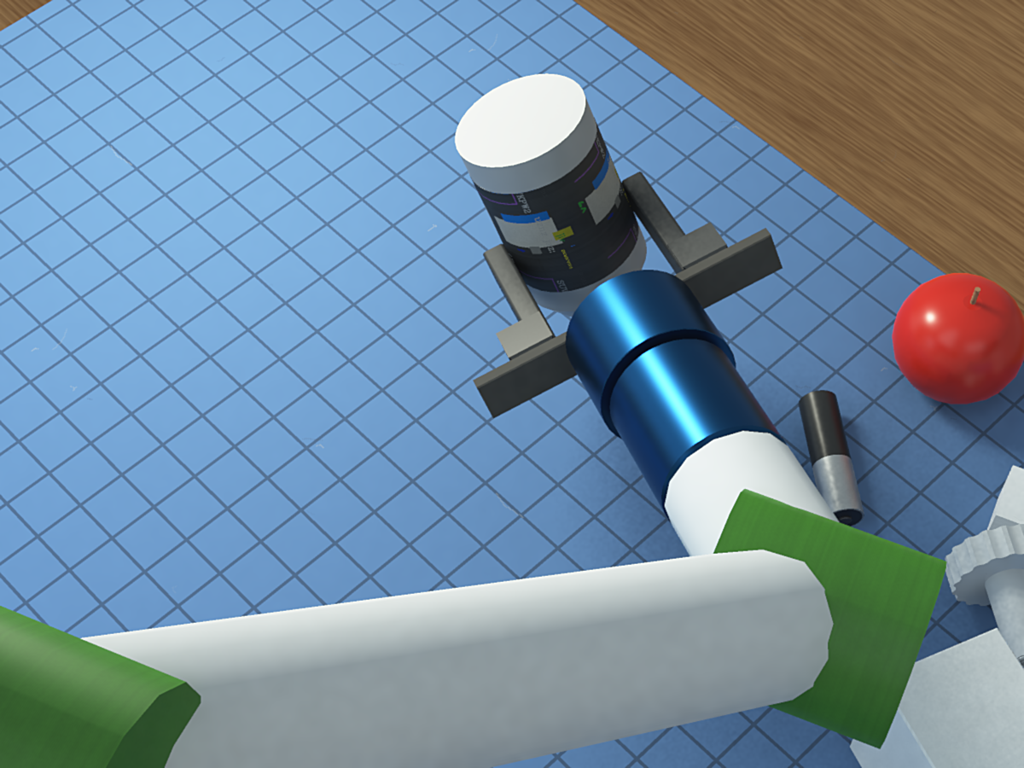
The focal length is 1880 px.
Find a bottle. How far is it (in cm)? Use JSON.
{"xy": [550, 189], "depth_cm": 77.4}
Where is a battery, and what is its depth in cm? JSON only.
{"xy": [830, 456], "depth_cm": 86.3}
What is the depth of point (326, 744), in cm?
46.7
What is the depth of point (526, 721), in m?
0.515
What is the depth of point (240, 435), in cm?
88.5
